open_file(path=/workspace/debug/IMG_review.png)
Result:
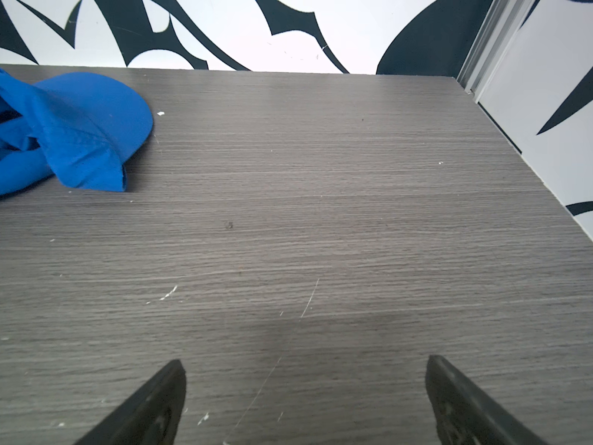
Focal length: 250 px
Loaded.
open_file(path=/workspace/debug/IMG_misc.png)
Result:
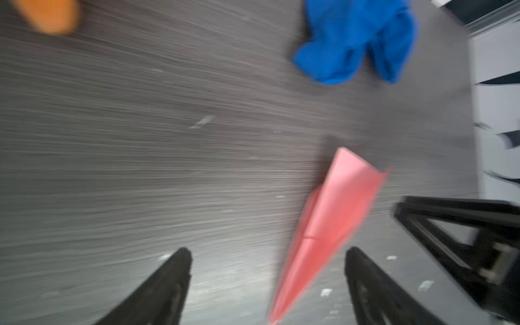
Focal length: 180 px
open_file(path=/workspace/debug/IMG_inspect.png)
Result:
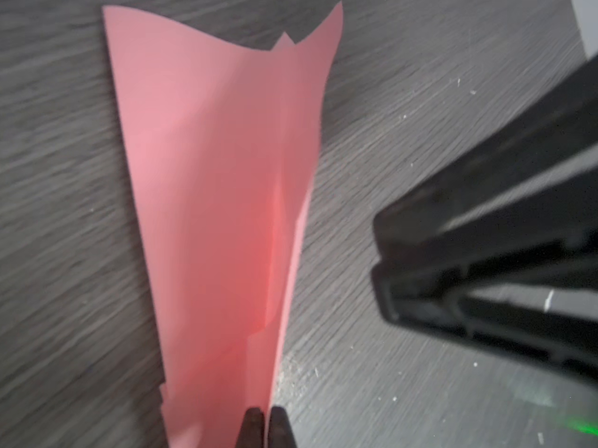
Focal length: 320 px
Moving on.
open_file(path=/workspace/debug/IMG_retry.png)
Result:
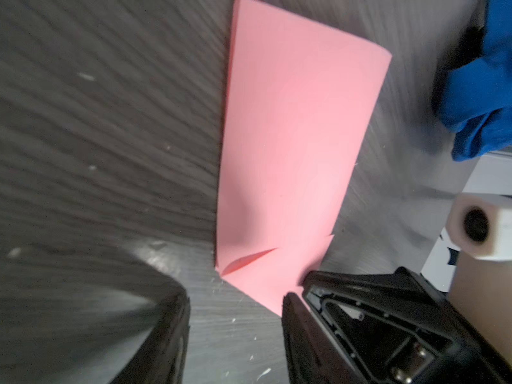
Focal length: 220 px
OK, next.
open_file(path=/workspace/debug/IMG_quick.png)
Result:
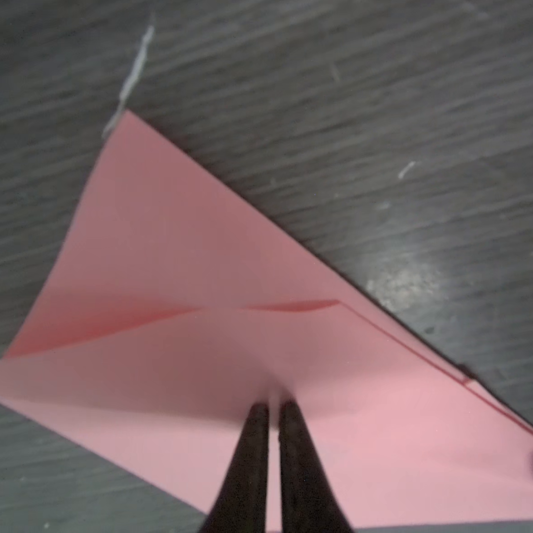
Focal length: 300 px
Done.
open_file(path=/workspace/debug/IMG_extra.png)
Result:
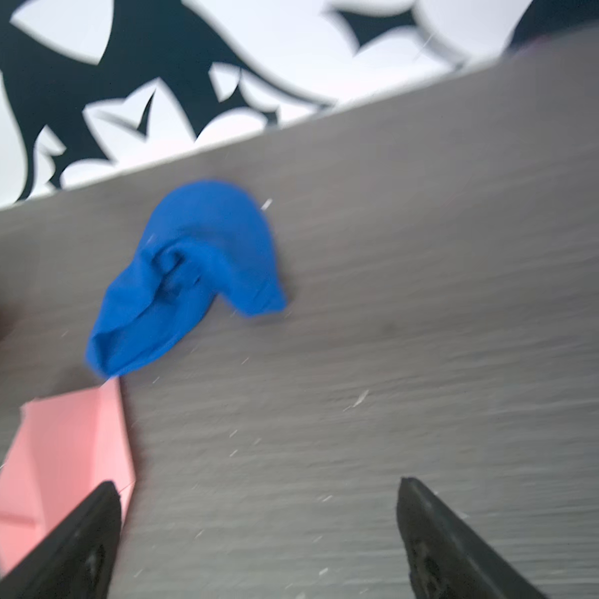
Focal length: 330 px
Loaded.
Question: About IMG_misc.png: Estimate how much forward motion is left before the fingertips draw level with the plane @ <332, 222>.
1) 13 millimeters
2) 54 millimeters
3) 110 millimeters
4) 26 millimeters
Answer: 3

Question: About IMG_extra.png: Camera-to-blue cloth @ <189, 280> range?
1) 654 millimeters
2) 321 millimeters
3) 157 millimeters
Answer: 2

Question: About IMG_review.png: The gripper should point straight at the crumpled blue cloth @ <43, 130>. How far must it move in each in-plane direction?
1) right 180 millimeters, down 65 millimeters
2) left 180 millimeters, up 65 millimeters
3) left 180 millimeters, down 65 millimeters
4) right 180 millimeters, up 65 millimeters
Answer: 2

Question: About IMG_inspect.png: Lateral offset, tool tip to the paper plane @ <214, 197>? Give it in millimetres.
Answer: left 15 millimeters

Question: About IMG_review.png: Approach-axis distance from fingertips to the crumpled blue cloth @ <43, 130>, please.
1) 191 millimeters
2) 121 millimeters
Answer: 2

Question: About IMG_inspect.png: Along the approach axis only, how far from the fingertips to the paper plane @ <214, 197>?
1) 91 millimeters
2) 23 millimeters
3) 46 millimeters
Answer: 3

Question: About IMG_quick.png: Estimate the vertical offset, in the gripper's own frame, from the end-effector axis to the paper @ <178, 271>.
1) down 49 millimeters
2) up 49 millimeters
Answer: 2

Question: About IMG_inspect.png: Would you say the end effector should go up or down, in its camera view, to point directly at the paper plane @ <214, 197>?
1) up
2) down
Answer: 1

